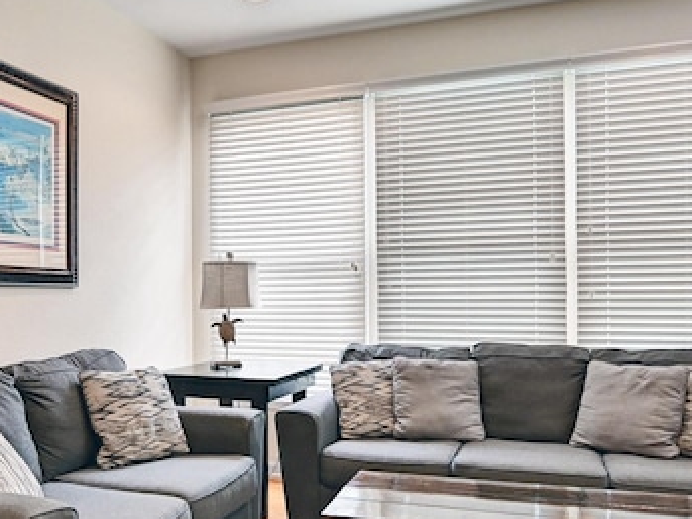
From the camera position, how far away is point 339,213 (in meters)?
4.11

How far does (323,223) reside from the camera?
4135 mm

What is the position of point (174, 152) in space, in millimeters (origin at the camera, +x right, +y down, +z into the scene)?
(-1125, -693, 4174)

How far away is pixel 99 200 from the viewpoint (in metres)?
3.41

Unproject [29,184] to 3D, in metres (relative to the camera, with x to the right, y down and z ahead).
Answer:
(-1.46, -0.34, 2.87)

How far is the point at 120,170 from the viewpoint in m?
3.59

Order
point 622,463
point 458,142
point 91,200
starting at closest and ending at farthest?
point 622,463, point 91,200, point 458,142

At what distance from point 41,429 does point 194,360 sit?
1920 mm

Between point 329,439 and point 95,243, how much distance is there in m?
1.61

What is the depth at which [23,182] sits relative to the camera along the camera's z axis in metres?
2.84

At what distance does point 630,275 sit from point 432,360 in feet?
3.91

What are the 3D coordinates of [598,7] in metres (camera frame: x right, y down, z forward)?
(1.33, -1.35, 3.77)

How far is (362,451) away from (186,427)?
31.0 inches

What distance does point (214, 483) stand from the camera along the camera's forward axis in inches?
93.2

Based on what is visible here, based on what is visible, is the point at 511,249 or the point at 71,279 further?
the point at 511,249

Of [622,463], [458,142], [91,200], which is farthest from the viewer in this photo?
[458,142]

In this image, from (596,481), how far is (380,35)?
2.77 meters

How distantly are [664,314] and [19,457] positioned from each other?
3187mm

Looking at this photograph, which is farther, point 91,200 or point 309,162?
point 309,162

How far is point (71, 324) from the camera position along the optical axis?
3.13 m

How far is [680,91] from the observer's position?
366 cm

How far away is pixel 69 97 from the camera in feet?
10.4

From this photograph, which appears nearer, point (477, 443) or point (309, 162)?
point (477, 443)
